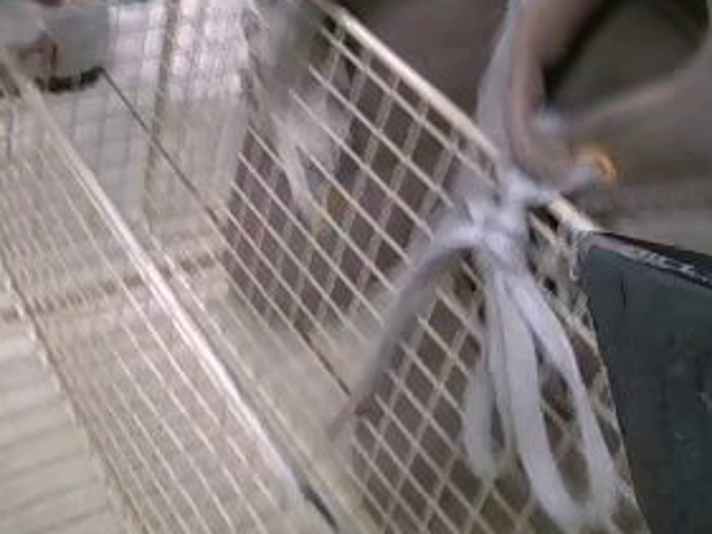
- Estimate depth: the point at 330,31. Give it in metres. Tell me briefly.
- Close to 0.275 meters.
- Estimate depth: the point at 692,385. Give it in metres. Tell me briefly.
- Close to 0.087 meters.
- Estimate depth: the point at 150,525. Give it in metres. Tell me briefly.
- Close to 0.328 meters.
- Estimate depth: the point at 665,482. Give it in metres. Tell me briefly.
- Close to 0.091 meters.
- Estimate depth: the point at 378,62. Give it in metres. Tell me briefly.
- Close to 0.264 meters.
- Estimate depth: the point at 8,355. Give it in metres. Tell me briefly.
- Close to 0.368 meters.
